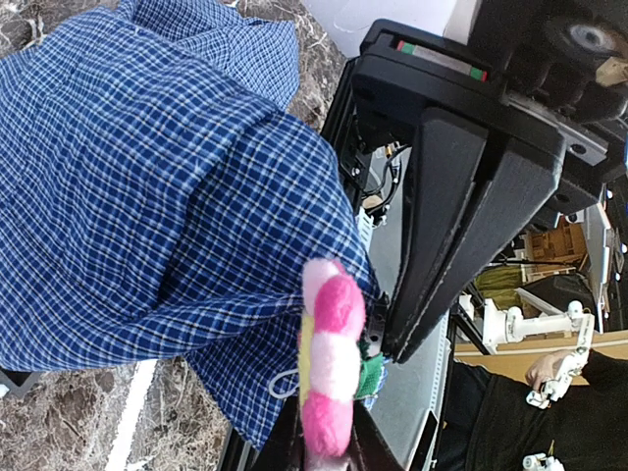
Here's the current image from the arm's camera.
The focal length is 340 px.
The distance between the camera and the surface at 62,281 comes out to 4.9 inches.
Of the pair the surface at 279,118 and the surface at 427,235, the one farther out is the surface at 279,118.
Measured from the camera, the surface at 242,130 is 4.8 inches away.
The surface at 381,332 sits 4.1 inches from the camera.
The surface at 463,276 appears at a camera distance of 3.7 inches.
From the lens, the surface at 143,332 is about 4.2 inches away.
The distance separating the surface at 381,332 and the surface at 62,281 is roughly 5.5 inches.
